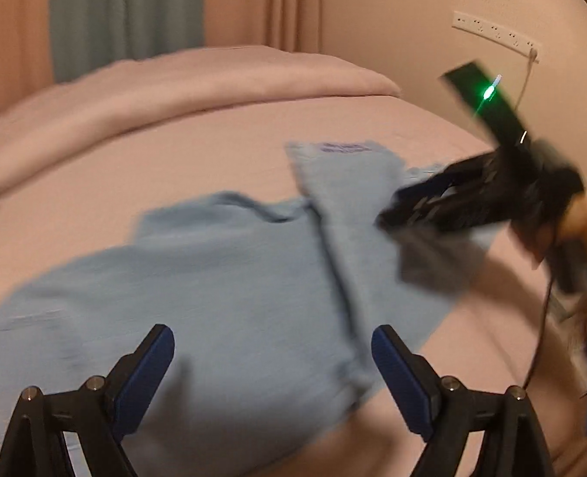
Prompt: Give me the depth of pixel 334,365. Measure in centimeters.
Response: 16.1 cm

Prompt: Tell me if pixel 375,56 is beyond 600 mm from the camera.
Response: yes

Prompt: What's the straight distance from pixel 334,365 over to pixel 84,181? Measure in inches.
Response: 16.9 in

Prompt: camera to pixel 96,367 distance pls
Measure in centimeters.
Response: 13.0 cm

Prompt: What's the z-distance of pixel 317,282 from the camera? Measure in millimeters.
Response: 212 mm

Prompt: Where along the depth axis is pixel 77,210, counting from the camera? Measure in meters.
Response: 0.268 m

